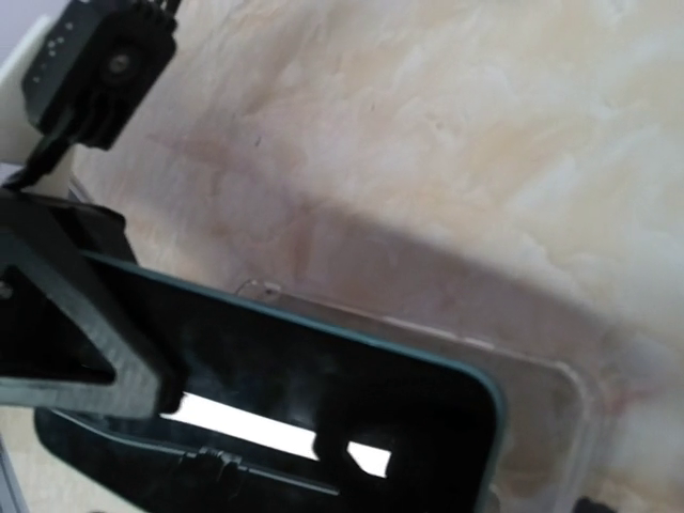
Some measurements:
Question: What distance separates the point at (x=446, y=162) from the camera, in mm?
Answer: about 179 mm

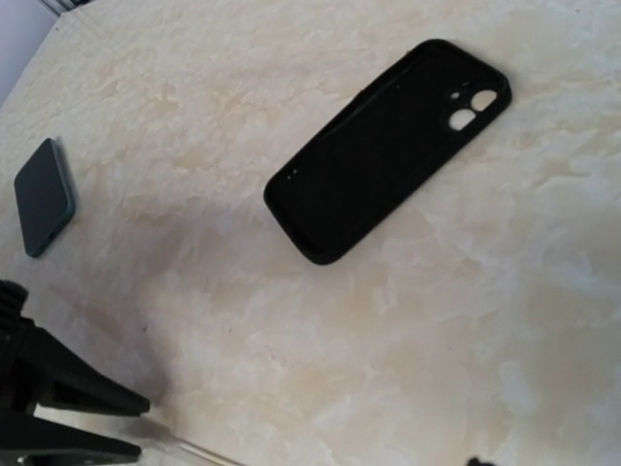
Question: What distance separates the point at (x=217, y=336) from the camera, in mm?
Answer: about 291 mm

